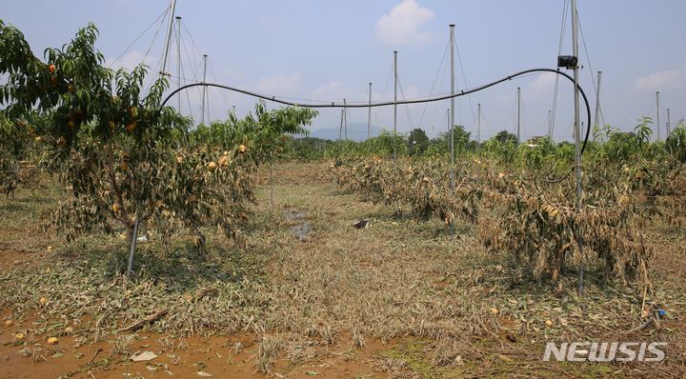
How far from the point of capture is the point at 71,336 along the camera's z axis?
4.41 meters

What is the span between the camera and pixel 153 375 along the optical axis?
3.77 m

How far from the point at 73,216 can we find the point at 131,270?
1022 mm

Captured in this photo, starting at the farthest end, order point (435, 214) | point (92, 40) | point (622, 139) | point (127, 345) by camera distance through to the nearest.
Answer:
point (622, 139)
point (435, 214)
point (92, 40)
point (127, 345)

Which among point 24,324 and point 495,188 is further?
point 495,188

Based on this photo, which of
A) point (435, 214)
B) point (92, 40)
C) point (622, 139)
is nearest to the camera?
point (92, 40)

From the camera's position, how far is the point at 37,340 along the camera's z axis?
4.35 metres

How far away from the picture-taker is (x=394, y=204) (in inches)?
418

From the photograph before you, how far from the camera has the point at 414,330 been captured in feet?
14.7

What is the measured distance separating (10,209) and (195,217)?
25.8ft

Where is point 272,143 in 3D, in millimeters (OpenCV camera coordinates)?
(-1431, -932, 9805)

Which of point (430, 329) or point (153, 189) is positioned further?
point (153, 189)

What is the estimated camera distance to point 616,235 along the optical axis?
4.86 meters

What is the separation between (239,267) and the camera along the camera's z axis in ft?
21.1

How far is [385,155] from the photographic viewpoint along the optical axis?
55.3 ft

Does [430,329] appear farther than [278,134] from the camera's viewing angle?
No

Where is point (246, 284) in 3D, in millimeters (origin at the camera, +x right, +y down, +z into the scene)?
(-1122, 1100, 5645)

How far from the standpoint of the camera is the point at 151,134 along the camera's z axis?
17.5ft

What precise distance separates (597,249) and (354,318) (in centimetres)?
266

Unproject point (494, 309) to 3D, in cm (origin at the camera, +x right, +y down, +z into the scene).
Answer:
(153, 122, 492)

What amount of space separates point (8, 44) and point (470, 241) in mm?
6590

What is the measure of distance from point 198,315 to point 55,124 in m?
2.51

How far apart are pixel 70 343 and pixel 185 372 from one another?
1245 mm
